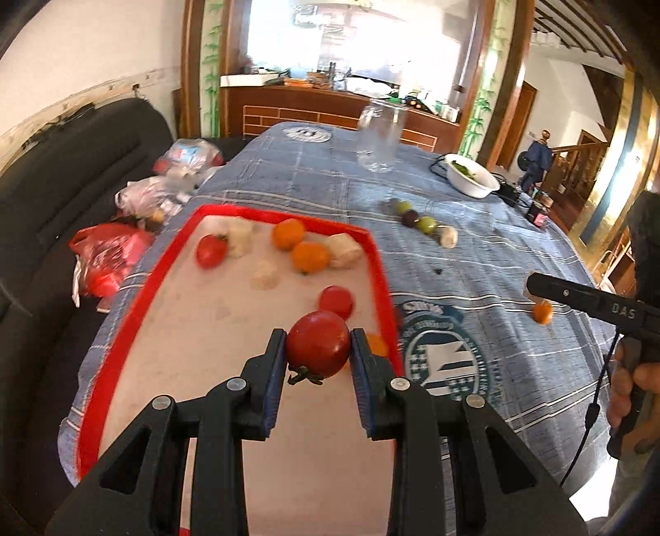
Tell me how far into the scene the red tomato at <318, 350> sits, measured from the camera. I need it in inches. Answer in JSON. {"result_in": 4.0}
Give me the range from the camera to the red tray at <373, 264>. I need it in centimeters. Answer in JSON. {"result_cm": 26.1}
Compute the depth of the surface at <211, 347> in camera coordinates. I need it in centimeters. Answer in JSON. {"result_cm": 17.9}
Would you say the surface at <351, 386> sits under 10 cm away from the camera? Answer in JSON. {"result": false}
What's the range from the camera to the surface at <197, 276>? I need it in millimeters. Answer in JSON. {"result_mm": 224}
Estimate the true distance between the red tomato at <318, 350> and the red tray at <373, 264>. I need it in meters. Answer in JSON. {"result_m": 0.174}
